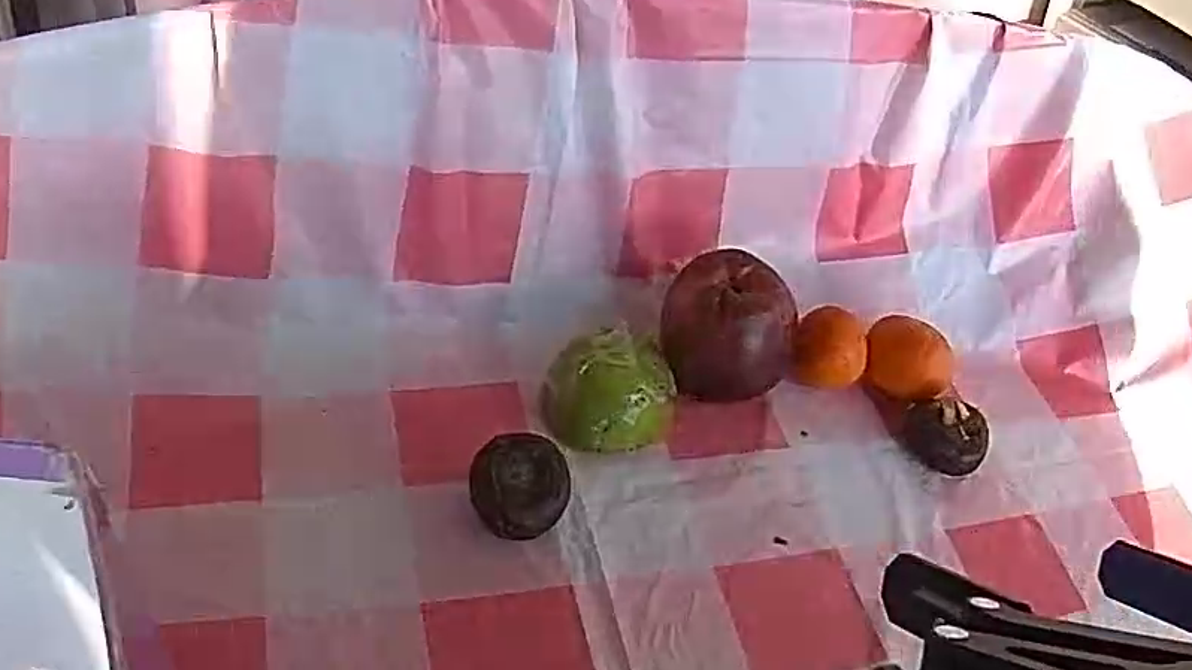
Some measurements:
Input: What gripper opening do I need for the dark fruit at [516, 476]?
(1) 1.5 inches (2) 0.9 inches (3) 0.6 inches (4) 2.3 inches
Output: 1
Input: In terms of distance to the camera, which is greater: the orange at [831, 349] or the dark fruit at [516, 476]?
(1) the orange (2) the dark fruit
Output: 1
Input: What is the distance between the camera and the large dark red apple?
(1) 9.0 inches (2) 14.9 inches
Output: 2
